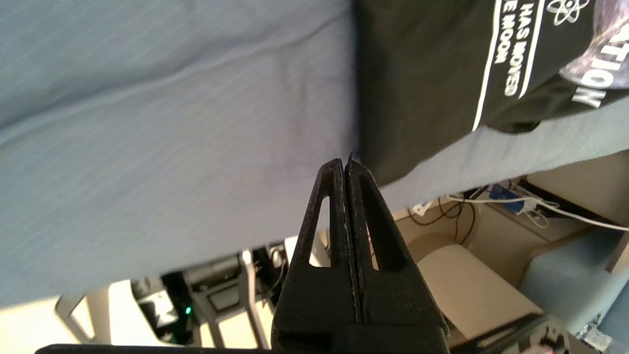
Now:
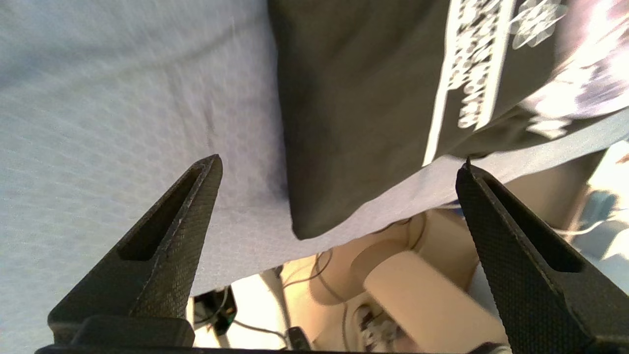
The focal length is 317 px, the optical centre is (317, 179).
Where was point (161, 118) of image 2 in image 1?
[272, 88]
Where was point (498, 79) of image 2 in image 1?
[538, 53]
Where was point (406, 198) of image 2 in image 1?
[457, 170]
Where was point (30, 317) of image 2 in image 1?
[174, 235]
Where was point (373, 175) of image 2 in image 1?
[430, 136]
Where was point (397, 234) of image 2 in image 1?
[445, 228]
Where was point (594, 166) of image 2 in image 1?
out of view
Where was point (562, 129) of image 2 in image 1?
[604, 98]
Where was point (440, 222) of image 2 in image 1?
[491, 218]
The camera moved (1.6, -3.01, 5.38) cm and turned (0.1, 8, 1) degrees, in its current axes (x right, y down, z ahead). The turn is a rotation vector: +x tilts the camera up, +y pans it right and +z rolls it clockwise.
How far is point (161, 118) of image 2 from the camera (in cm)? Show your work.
Same point in image 1: (272, 88)
Lens distortion: small
With the camera's turn undone = (272, 88) rotated by (-0.1, -8, -1) degrees = (224, 87)
Disparity in x = 224 - 161 = 63 px
Pixels from centre = 224 - 317 = -93 px
Depth = (focal length * move right - pixels from centre * move ahead) / disparity = (317 * 1.6 - (-93) * 5.38) / 63 = (507.2 - (-500.34)) / 63 = 1007.54 / 63 = 16.0 cm
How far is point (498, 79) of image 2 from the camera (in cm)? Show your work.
Same point in image 1: (538, 53)
Lens distortion: small
With the camera's turn undone = (538, 53) rotated by (-0.1, -8, -1) degrees = (476, 61)
Disparity in x = 476 - 498 = -22 px
Pixels from centre = 476 - 317 = 159 px
Depth = (focal length * move right - pixels from centre * move ahead) / disparity = (317 * 1.6 - 159 * 5.38) / (-22) = (507.2 - 855.42) / (-22) = -348.22 / (-22) = 15.8 cm
